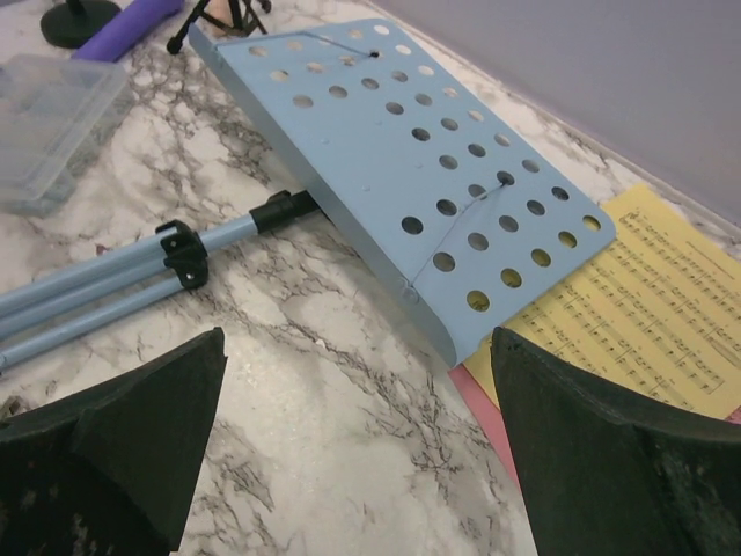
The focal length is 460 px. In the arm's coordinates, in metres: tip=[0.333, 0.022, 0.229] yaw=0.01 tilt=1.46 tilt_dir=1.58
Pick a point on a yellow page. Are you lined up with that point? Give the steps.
Yellow page: at (646, 317)
Where the gripper would land if it went straight down: (356, 474)
Gap right in the picture ≈ 0.257 m
Gap up in the picture ≈ 0.129 m
Picture right, in the arm's axes = (cos(yaw), sin(yaw)) = (cos(0.01), sin(0.01)) = (1.000, 0.010)
Picture up, in the arm's axes = (-sin(yaw), cos(yaw)) = (-0.010, 1.000)
Move = gap right * picture right + gap up * picture up = 0.257 * (1.000, 0.010) + 0.129 * (-0.010, 1.000) = (0.256, 0.132) m
New position = tip + move = (0.333, 0.022) + (0.256, 0.132) = (0.589, 0.154) m
Distance to move = sqrt(0.256^2 + 0.132^2) = 0.288 m
Lined up (within 0.02 m)? 0.288 >= 0.02, so no
